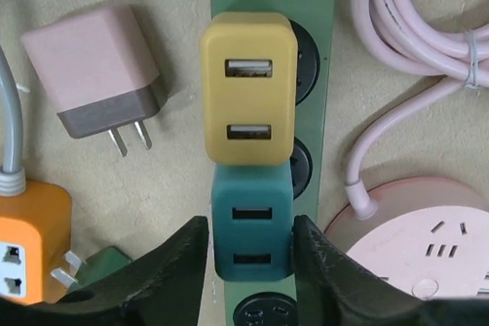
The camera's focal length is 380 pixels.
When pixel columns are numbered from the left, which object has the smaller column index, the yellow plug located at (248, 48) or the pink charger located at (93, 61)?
the pink charger
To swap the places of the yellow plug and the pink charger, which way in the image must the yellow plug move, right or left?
left
